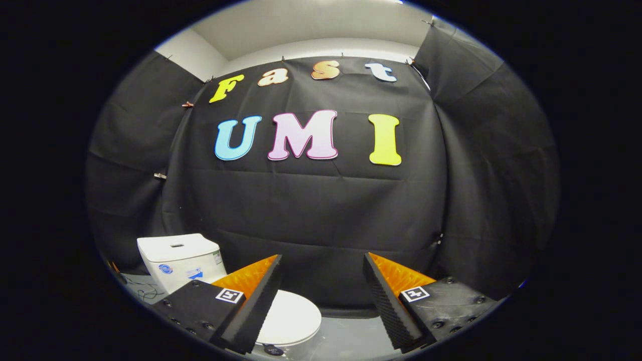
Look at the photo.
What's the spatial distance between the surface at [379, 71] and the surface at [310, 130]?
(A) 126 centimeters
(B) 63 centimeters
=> B
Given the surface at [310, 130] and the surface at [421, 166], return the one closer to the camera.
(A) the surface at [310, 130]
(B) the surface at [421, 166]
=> B
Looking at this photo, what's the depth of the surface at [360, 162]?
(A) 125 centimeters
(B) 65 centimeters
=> B
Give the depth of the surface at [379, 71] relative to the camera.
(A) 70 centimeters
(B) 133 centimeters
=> A
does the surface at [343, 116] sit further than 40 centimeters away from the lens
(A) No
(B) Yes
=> B
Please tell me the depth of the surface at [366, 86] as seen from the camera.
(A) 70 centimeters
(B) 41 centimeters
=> A
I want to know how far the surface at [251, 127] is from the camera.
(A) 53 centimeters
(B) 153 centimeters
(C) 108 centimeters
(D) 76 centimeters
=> D
